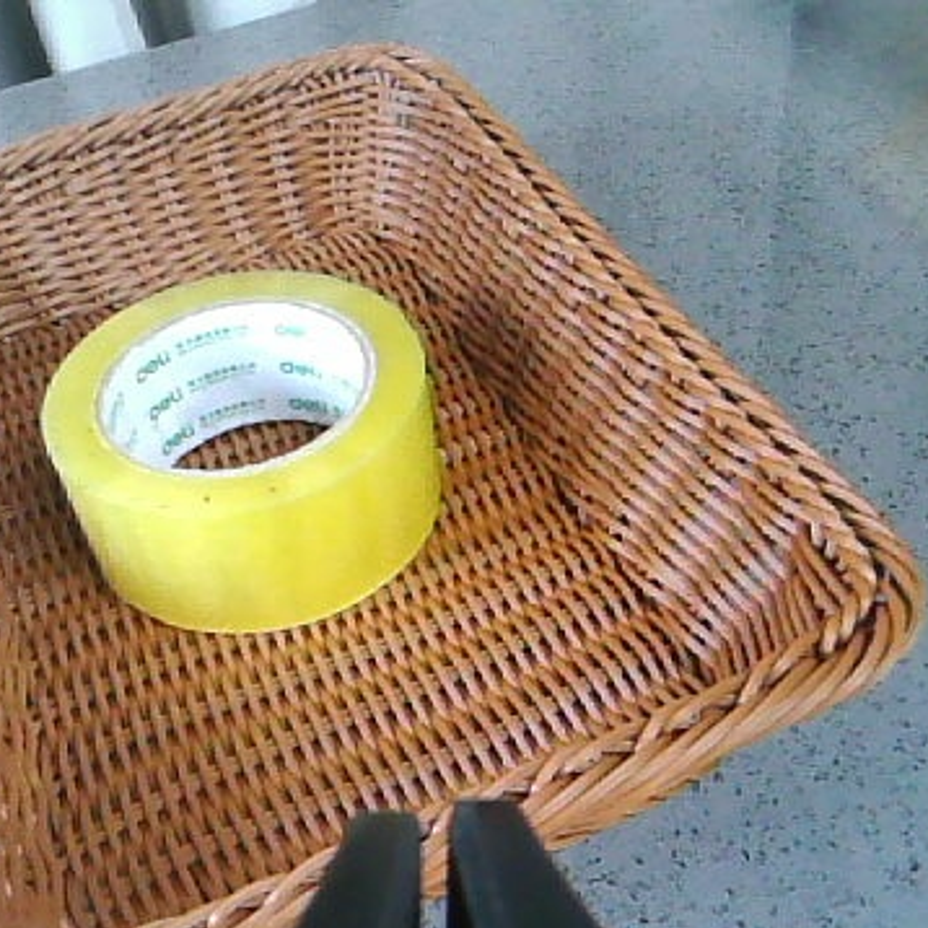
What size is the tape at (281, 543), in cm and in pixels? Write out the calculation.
Actual size ≈ 10.1 cm
Opposite edges: (70, 498), (432, 407)
Apparent size = √((432 − 70)² + (498 − 407)²) = 373 px
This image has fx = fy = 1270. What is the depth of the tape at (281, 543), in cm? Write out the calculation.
Distance from the camera = focal length × actual size / apparent size = 1270 × 10.1 / 373 = 34.4 cm
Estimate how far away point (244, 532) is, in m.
0.33
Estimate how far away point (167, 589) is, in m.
0.35
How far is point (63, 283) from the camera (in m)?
0.47
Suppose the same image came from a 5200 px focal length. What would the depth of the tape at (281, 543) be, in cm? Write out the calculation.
Distance from the camera = focal length × actual size / apparent size = 5200 × 10.1 / 373 = 140.8 cm
